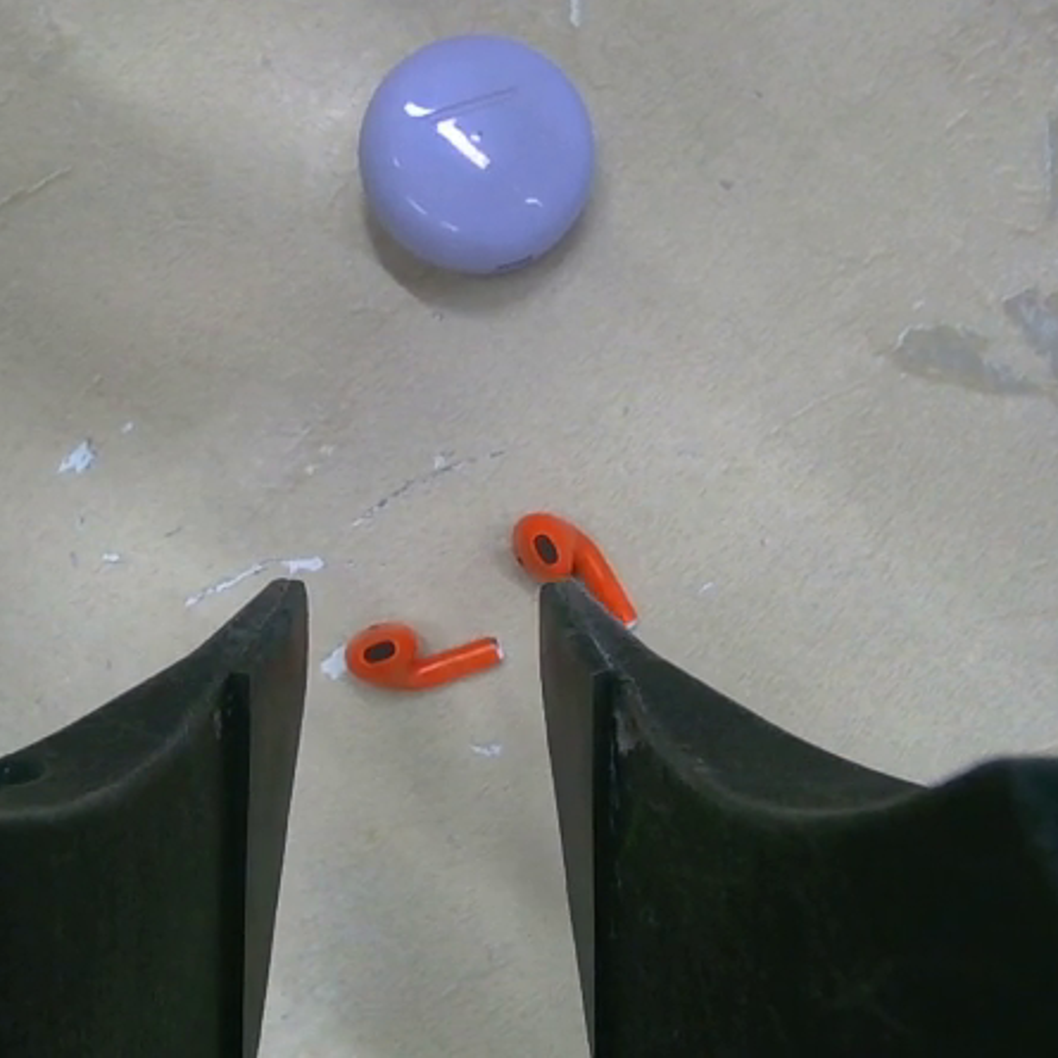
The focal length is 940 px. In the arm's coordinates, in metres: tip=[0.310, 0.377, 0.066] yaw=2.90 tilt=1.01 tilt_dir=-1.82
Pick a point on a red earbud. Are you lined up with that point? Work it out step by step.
Red earbud: pixel (552, 548)
Going straight down, the gripper lands at: (421, 603)
Offset right in the picture ≈ 0.026 m
Offset up in the picture ≈ 0.011 m
Picture right, in the arm's axes = (cos(yaw), sin(yaw)) = (cos(2.90), sin(2.90)) = (-0.971, 0.239)
Picture up, in the arm's axes = (-sin(yaw), cos(yaw)) = (-0.239, -0.971)
Move = offset right × picture right + offset up × picture up = 0.026 × (-0.971, 0.239) + 0.011 × (-0.239, -0.971) = (-0.028, -0.004) m
New position = tip + move = (0.310, 0.377) + (-0.028, -0.004) = (0.282, 0.373) m
Distance to move = √((-0.028)² + (-0.004)²) = 0.028 m
Lined up (within 0.02 m)? 0.028 ≥ 0.02, so no
